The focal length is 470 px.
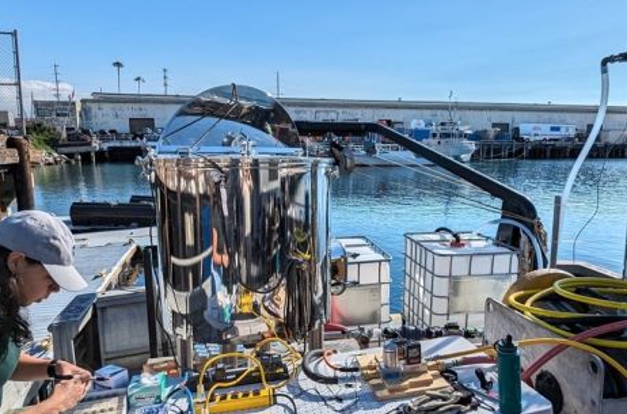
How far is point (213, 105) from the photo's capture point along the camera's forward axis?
3395mm

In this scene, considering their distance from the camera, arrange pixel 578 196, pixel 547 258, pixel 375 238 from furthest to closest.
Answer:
pixel 578 196, pixel 375 238, pixel 547 258

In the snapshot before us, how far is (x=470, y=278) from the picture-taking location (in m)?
5.44

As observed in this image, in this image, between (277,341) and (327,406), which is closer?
(327,406)

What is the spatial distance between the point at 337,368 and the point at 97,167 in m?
56.5

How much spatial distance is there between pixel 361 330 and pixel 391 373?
2.28 m

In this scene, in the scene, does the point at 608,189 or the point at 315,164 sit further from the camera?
the point at 608,189

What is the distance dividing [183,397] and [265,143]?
1785mm

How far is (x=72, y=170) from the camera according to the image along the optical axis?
48.2 m

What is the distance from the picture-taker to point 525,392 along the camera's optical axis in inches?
96.0

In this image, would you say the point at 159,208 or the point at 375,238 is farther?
the point at 375,238

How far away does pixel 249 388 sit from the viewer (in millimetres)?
2454

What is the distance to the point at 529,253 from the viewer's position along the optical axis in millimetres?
5534

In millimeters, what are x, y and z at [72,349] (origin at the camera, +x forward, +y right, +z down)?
(3406, -1860, 1099)

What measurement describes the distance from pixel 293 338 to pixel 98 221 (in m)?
8.99

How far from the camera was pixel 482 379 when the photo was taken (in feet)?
8.18

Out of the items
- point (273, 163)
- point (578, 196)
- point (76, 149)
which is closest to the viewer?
point (273, 163)

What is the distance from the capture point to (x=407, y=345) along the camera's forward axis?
259 cm

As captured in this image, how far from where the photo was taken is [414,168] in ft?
17.3

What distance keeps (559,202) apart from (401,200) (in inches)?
882

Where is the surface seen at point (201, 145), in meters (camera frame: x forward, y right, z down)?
(3.11, -0.76, -0.41)

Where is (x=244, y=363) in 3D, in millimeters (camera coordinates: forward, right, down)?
(2746, -414, 936)

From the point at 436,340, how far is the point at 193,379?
64.8 inches
